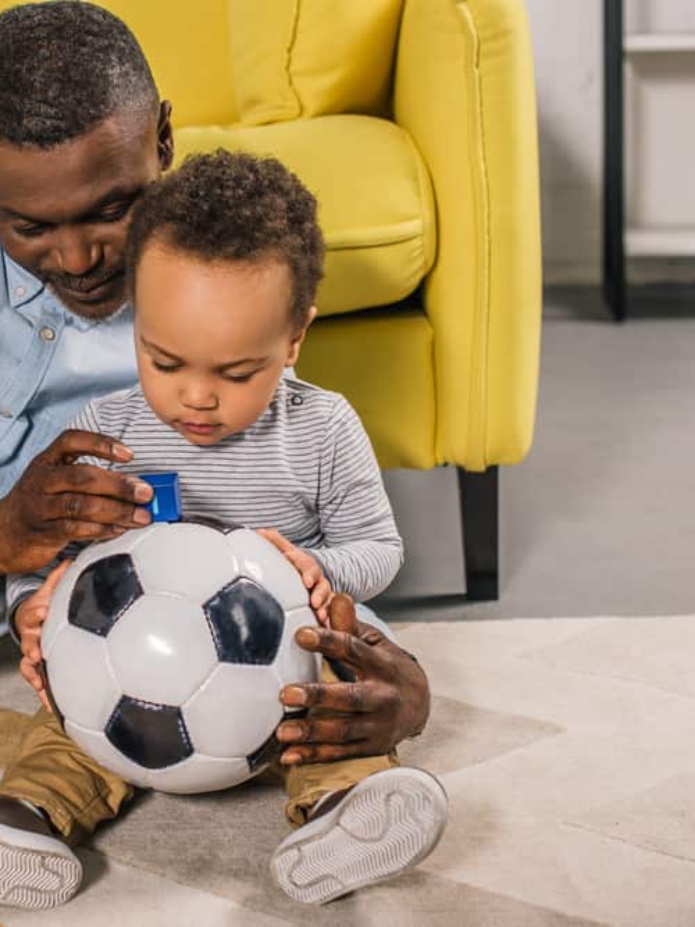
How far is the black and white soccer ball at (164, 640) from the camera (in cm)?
122.6
